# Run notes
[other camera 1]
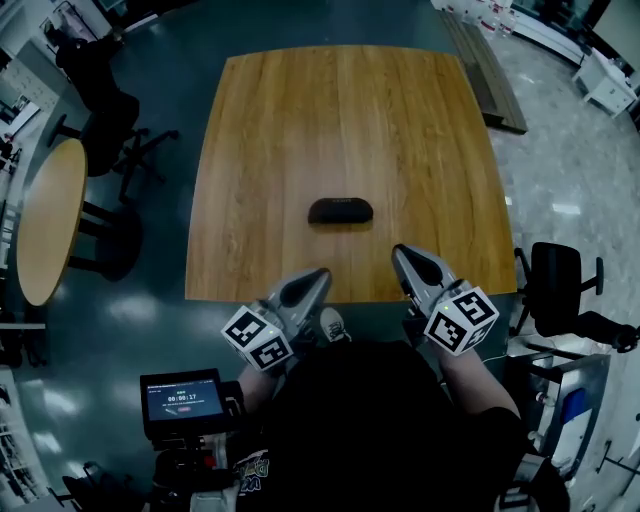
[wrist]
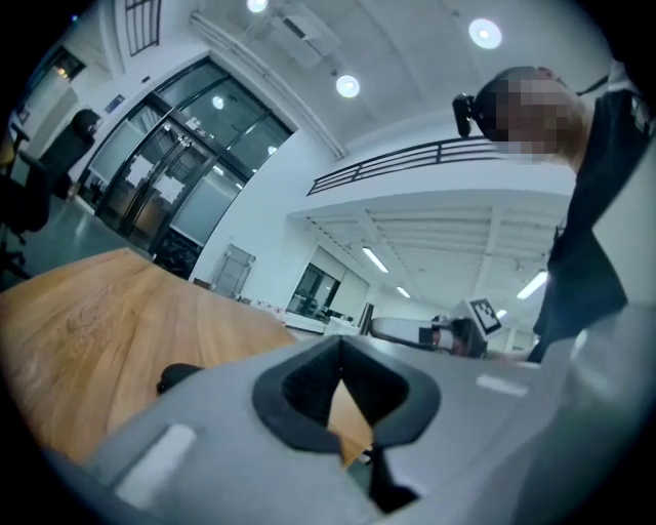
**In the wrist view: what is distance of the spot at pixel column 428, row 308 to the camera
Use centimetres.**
roughly 481 centimetres

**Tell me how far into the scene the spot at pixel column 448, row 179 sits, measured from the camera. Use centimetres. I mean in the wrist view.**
roughly 126 centimetres

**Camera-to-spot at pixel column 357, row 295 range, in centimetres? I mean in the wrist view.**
roughly 583 centimetres

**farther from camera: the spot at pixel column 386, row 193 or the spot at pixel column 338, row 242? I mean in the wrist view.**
the spot at pixel column 338, row 242

